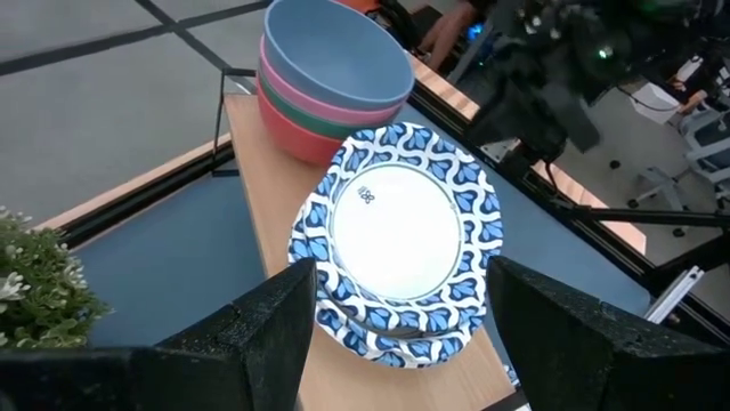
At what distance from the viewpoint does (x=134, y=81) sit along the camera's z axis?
5.091 feet

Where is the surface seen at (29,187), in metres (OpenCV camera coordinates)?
(-1.086, -0.067, 1.168)

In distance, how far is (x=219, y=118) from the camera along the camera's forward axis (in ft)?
1.45

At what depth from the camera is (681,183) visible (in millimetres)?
2680

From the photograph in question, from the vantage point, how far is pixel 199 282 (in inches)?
16.97

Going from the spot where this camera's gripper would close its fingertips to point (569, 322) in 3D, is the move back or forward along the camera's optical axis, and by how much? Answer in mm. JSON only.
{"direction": "back", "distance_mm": 42}

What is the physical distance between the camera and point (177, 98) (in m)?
1.58

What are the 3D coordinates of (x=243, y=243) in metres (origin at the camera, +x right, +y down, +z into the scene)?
(-0.164, 0.045, 0.482)

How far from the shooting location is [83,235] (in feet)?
1.32

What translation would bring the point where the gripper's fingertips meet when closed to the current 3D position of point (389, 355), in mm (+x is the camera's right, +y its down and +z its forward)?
(4, 83, 146)

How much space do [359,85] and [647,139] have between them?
3.88 m

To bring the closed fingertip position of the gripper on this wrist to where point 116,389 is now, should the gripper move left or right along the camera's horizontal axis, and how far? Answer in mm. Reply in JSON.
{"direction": "left", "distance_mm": 35}

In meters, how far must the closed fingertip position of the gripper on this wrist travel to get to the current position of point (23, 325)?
0.24

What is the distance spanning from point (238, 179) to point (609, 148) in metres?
3.23

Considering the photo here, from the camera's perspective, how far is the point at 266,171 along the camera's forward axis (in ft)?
1.23

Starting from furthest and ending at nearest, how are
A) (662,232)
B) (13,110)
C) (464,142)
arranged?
1. (662,232)
2. (13,110)
3. (464,142)

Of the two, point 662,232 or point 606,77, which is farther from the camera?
point 662,232

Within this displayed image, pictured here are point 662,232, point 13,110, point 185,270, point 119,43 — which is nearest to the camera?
point 185,270

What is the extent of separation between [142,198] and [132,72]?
1.47 meters

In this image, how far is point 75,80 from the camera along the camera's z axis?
57.12 inches

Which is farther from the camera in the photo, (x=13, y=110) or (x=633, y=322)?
(x=13, y=110)

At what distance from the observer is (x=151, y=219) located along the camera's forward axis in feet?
1.48

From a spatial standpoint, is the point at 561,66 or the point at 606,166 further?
the point at 606,166

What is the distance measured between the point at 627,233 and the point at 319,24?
83.1 cm

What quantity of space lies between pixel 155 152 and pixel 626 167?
317.7 centimetres

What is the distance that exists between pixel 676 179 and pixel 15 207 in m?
3.69

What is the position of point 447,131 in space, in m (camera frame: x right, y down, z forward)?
(0.172, -0.168, 0.806)
